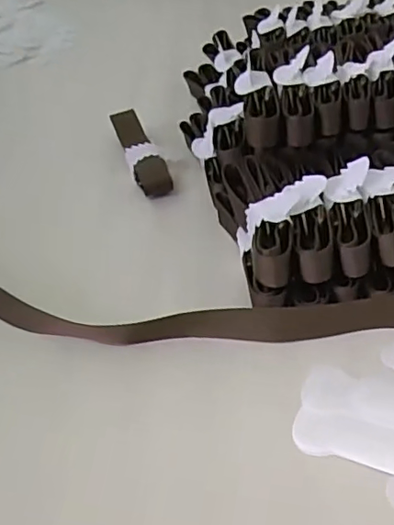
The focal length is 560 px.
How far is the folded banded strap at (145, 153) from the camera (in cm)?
76.3
